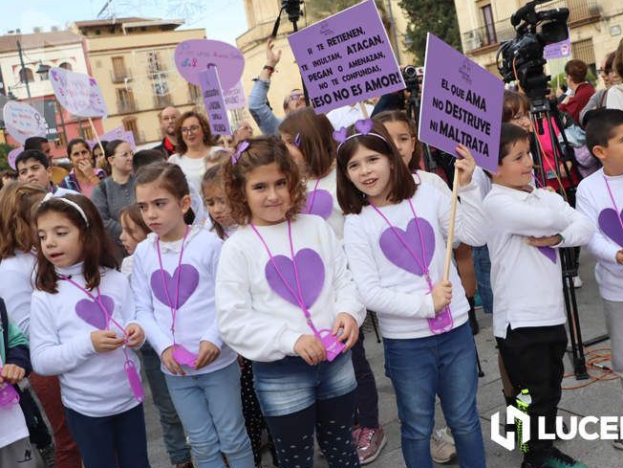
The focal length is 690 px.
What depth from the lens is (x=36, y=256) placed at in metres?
3.20

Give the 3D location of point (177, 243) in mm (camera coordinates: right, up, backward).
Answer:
(-567, -40, -2938)

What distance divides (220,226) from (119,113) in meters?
51.5

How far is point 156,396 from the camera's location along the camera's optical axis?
3453mm

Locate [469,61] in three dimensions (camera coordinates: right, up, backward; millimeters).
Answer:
(628, 683, -2688)

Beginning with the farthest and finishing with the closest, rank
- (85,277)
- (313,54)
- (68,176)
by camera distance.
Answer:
1. (68,176)
2. (313,54)
3. (85,277)

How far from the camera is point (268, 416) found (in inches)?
98.9

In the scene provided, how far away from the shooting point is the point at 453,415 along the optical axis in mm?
2613

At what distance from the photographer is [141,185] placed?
2.90 metres

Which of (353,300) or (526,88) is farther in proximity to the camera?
(526,88)

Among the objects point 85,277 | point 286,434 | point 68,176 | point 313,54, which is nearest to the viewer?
point 286,434

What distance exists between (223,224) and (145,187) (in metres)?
0.78

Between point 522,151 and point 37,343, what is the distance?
215 centimetres

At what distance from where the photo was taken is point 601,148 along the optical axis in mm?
3023

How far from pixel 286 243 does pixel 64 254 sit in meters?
1.00

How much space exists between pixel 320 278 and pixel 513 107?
88.0 inches

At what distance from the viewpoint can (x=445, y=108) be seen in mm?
2654

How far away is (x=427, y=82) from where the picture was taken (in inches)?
102

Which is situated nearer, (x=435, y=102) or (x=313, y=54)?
(x=435, y=102)

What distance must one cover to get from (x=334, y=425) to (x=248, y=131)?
16.1ft

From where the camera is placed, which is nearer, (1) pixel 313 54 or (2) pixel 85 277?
(2) pixel 85 277

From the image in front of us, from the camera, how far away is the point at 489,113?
2741mm

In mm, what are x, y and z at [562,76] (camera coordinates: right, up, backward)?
(5111, 3215, -13698)
